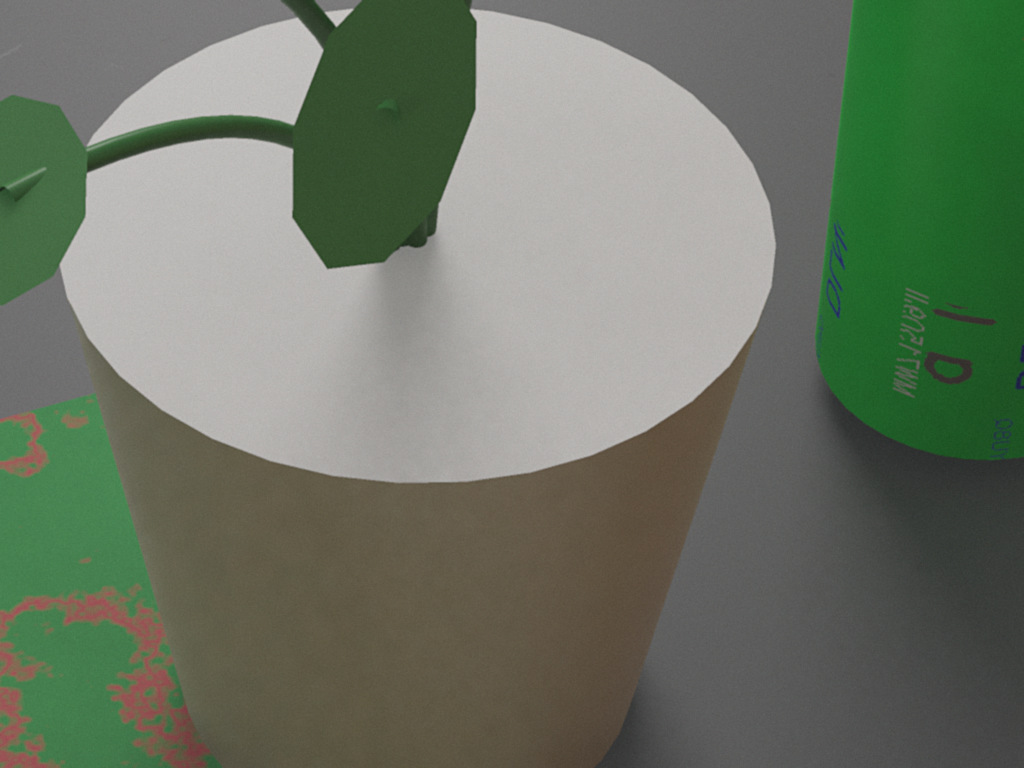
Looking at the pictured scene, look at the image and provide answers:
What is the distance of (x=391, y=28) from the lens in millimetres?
581

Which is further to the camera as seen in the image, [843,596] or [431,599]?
[843,596]

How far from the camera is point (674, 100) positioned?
0.754 meters

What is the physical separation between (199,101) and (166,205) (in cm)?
2.9

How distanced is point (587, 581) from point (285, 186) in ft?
0.294

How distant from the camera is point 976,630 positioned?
817mm

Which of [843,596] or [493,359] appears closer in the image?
[493,359]

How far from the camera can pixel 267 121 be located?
67.7 cm

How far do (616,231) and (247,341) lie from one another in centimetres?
7.1

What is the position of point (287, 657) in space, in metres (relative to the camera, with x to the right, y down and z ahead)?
(-0.040, 0.049, 0.731)

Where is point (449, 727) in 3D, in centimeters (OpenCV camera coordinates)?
(-1.1, 6.2, 74.2)

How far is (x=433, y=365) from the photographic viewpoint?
70.0cm

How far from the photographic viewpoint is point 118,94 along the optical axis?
36.58 inches

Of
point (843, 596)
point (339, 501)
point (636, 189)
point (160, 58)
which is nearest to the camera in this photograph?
point (339, 501)

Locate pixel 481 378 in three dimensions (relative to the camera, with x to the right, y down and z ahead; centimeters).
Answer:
(-0.5, -0.1, 69.8)

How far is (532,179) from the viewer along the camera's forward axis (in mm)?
736

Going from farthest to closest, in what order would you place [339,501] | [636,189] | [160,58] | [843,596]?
[160,58] > [843,596] > [636,189] > [339,501]

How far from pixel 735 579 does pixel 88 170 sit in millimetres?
221

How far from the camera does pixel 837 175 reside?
830mm

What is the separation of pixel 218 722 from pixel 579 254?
0.392ft

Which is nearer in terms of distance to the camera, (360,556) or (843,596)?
(360,556)

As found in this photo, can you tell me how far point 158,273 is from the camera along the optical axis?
71.5 centimetres

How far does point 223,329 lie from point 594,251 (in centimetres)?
6.8
